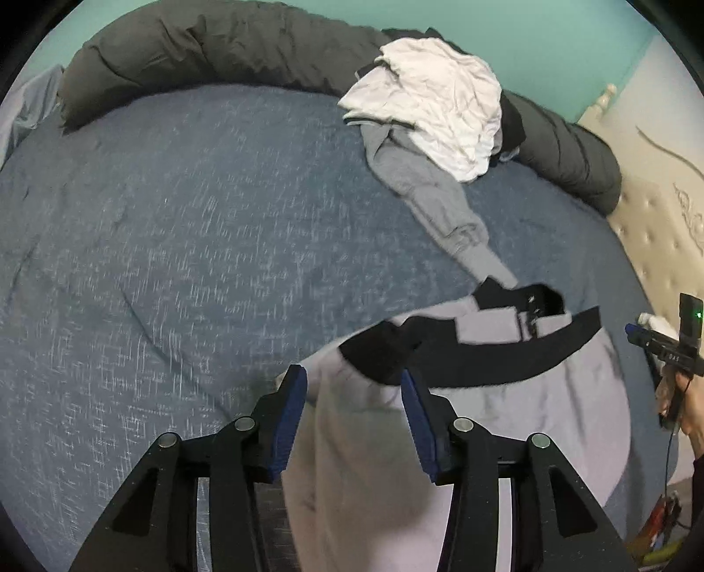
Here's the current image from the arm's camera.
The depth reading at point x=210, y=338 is 17.4 centimeters.
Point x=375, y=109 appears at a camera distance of 39.4 centimeters.
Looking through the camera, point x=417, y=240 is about 29.0 centimeters away.
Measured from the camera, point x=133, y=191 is 20.8 centimeters away.
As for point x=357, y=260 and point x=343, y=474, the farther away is point x=357, y=260.
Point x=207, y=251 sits 20.5 centimeters from the camera.
